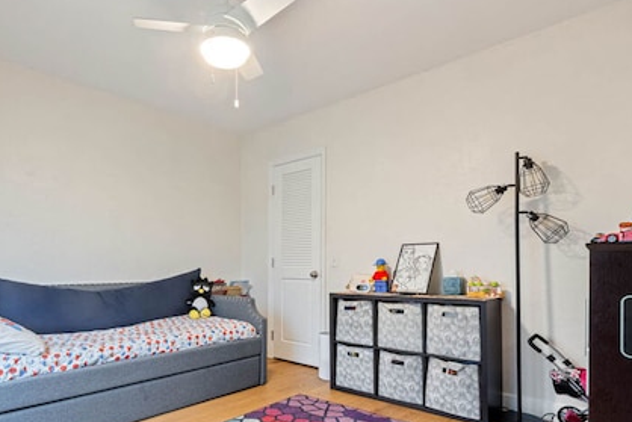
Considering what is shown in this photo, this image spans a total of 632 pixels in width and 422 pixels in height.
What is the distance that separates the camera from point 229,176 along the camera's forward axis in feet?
15.1

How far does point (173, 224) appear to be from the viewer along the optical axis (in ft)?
12.9

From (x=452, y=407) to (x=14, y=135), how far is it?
3637mm

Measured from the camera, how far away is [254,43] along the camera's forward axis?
9.32 ft

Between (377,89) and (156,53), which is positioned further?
(377,89)

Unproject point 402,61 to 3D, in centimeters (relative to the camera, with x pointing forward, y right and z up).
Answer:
(327, 61, 107)

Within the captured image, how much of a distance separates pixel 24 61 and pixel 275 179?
93.5 inches

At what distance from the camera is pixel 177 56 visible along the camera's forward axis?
295 centimetres

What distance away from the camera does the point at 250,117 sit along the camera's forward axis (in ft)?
13.8

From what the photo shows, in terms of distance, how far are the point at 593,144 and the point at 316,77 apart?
189cm

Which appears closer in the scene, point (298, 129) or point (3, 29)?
point (3, 29)

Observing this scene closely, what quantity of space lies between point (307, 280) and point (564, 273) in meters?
2.08

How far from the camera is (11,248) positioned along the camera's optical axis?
281 centimetres

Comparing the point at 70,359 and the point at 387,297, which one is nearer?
the point at 70,359

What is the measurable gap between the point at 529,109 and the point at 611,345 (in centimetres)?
201

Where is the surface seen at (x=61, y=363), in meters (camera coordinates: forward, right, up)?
(2.07, -1.42, -0.85)

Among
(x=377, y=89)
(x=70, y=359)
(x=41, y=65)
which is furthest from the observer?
(x=377, y=89)

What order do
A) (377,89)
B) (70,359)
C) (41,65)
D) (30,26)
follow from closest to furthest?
(70,359) < (30,26) < (41,65) < (377,89)

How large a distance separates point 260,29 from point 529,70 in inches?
69.4

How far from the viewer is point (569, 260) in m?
2.73

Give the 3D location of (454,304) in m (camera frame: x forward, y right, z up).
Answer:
(2.74, 0.87, -0.61)

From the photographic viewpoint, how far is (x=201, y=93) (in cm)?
357

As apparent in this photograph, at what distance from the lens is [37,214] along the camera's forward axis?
2.98 meters
